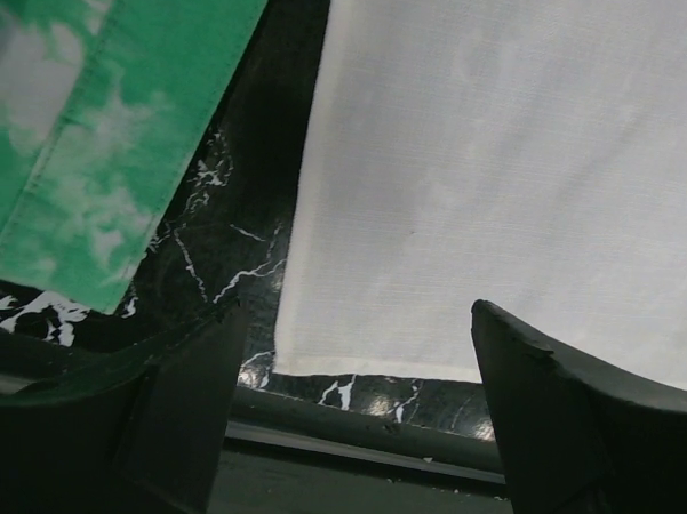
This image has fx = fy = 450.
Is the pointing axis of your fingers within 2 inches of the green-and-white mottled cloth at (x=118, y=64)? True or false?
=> false
